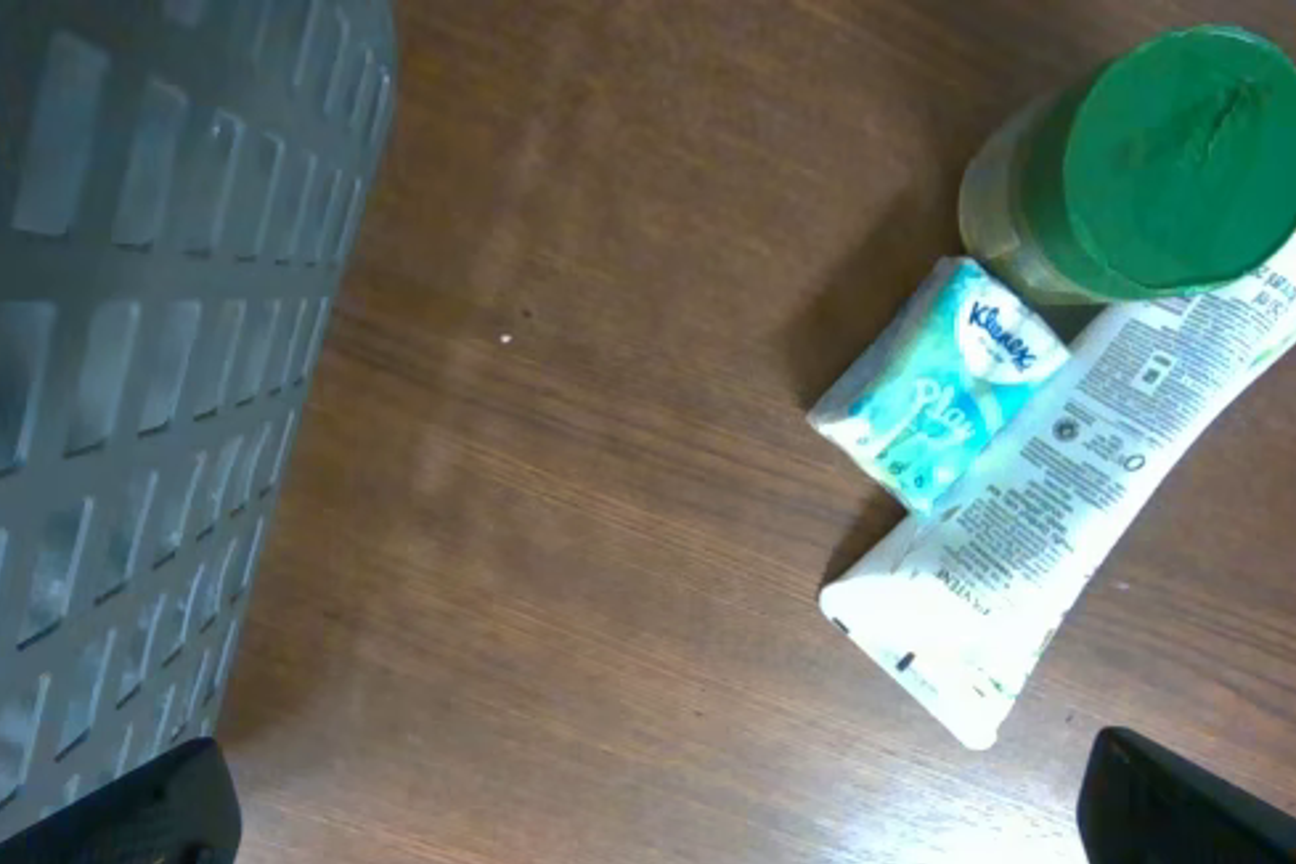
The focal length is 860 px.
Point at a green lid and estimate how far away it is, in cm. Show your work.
Pixel: (1172, 170)
Edges: (1120, 59), (1230, 280)
Size in pixels = √((1230 − 1120)² + (280 − 59)²) = 247 px
Physical size ≈ 6.3 cm
Depth = focal length × physical size ÷ size in pixels = 860 × 6.3 ÷ 247 = 21.9 cm
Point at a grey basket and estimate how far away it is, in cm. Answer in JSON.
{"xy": [94, 170], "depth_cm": 12.1}
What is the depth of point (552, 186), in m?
0.300
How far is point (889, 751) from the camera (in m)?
0.336
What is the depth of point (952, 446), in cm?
28.1
